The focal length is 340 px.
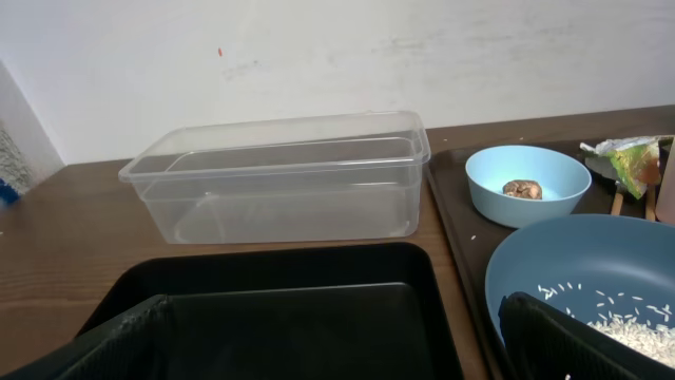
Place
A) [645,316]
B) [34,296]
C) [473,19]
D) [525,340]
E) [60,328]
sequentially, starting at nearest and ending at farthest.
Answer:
1. [525,340]
2. [645,316]
3. [60,328]
4. [34,296]
5. [473,19]

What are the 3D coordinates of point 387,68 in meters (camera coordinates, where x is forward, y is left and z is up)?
(0.547, -0.076, 0.196)

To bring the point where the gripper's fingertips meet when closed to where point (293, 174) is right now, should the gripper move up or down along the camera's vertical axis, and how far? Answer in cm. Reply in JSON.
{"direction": "up", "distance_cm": 4.9}

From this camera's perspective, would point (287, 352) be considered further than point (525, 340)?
Yes

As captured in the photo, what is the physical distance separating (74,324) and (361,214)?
0.28m

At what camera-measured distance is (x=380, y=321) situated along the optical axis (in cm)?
27.9

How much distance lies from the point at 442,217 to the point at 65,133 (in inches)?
25.85

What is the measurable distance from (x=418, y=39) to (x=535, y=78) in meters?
0.21

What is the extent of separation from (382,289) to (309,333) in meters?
0.07

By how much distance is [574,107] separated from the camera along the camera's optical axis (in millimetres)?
582

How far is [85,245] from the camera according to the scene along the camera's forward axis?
41.6 centimetres

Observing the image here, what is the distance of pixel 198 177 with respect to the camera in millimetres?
329

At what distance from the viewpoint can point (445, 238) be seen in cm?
35.6

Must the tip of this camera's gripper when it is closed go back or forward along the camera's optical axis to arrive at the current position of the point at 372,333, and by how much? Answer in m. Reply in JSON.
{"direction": "forward", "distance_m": 0.175}

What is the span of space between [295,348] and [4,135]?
1.990 feet

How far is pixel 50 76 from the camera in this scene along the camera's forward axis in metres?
0.55

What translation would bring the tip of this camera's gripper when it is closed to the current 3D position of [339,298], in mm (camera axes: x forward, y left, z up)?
(208, 0, -61)

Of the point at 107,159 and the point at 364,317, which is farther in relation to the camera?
the point at 107,159

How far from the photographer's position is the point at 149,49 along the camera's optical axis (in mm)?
530

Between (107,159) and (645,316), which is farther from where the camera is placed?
(107,159)

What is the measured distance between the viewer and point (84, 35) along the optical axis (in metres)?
0.52

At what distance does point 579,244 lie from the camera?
0.939ft

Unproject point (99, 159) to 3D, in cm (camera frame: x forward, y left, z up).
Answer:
(63.3, 44.8, 5.8)

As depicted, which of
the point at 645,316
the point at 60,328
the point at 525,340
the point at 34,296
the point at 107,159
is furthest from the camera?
the point at 107,159

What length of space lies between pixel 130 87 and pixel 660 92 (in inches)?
34.89

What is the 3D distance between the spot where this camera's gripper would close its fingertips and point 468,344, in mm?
202

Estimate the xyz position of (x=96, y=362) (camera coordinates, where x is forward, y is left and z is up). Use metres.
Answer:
(0.065, 0.047, -0.033)
